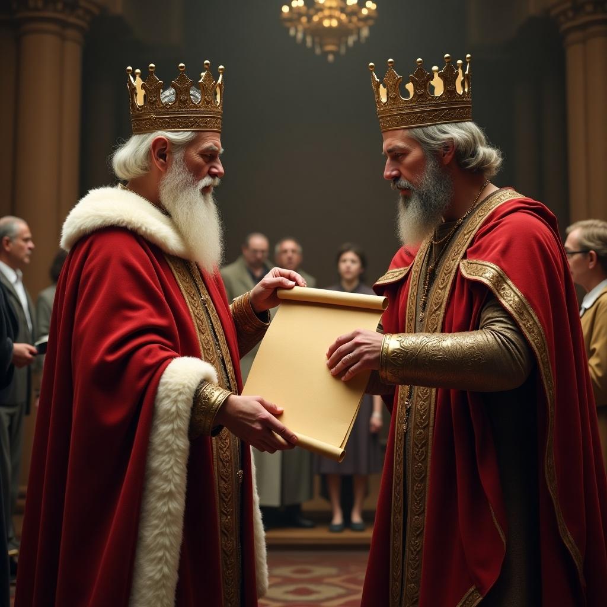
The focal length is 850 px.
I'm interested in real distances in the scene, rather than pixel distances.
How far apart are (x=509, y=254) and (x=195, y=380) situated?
94cm

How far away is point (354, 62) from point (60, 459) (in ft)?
27.3

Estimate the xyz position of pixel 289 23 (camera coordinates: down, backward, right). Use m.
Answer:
(-2.86, -8.64, -0.14)

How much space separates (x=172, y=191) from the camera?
2795mm

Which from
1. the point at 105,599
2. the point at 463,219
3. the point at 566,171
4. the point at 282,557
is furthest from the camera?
the point at 566,171

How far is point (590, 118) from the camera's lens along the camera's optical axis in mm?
7199

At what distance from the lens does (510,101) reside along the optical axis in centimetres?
936

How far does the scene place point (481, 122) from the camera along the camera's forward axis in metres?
9.52

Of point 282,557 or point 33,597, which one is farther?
point 282,557

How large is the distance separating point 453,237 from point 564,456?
2.52ft

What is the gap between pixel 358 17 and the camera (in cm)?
861

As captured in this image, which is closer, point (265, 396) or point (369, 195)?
point (265, 396)

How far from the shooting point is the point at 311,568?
5.80 metres

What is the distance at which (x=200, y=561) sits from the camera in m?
2.51

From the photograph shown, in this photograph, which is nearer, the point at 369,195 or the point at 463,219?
the point at 463,219

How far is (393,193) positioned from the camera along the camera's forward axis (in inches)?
396

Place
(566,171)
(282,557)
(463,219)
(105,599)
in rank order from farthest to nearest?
(566,171) → (282,557) → (463,219) → (105,599)

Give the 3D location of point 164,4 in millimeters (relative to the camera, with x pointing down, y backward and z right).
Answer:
(-3195, -9031, -1485)

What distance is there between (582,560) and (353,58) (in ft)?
27.8

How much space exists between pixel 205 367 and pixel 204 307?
0.39 metres

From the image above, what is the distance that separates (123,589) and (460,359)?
1093mm

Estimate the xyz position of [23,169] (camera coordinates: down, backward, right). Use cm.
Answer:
(-113, -711, -236)

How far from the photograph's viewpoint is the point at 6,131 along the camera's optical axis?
7293mm
